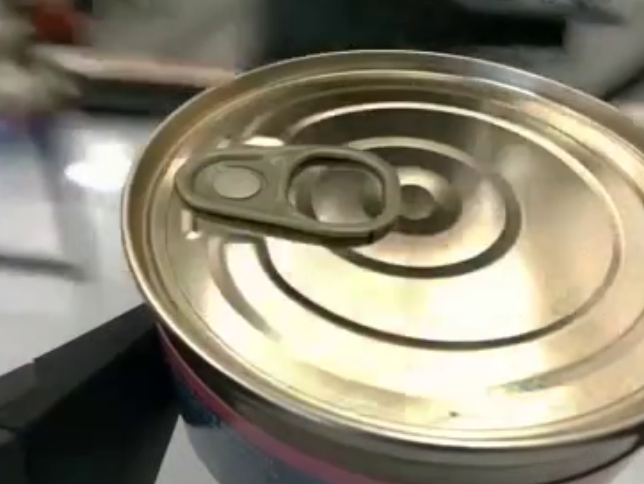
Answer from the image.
Given the wrist camera frame, should the end effector be moved up or down to point directly at the gold-lidded tin at pixel (438, 244)?
A. down B. up
-> B.
